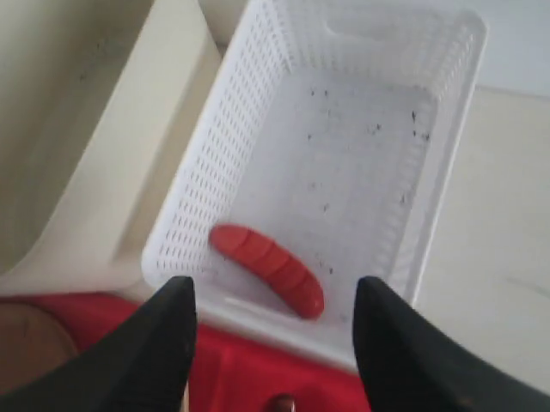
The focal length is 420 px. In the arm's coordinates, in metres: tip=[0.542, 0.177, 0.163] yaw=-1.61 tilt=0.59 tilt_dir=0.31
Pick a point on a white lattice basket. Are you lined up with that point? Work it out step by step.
White lattice basket: at (321, 148)
Where the gripper would land: (328, 288)
Error right in the picture ≈ -0.005 m
Error up in the picture ≈ 0.105 m
Picture right, in the arm's axes = (cos(yaw), sin(yaw)) = (cos(-1.61), sin(-1.61)) = (-0.039, -0.999)
Picture up, in the arm's axes = (-sin(yaw), cos(yaw)) = (0.999, -0.039)
Move = error right × picture right + error up × picture up = -0.005 × (-0.039, -0.999) + 0.105 × (0.999, -0.039) = (0.105, 0.001) m
Target = tip + move = (0.542, 0.177) + (0.105, 0.001) = (0.647, 0.178) m
Length of the move = √(0.105² + 0.001²) = 0.105 m
Lined up (within 0.02 m)? 0.105 ≥ 0.02, so no
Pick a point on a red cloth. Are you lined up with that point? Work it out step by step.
Red cloth: at (237, 372)
Where the gripper would land: (328, 288)
Error right in the picture ≈ -0.061 m
Error up in the picture ≈ -0.055 m
Picture right, in the arm's axes = (cos(yaw), sin(yaw)) = (cos(-1.61), sin(-1.61)) = (-0.039, -0.999)
Picture up, in the arm's axes = (-sin(yaw), cos(yaw)) = (0.999, -0.039)
Move = error right × picture right + error up × picture up = -0.061 × (-0.039, -0.999) + (-0.055) × (0.999, -0.039) = (-0.053, 0.063) m
Target = tip + move = (0.542, 0.177) + (-0.053, 0.063) = (0.489, 0.240) m
Length of the move = √((-0.053)² + 0.063²) = 0.082 m
Lined up (within 0.02 m)? 0.082 ≥ 0.02, so no
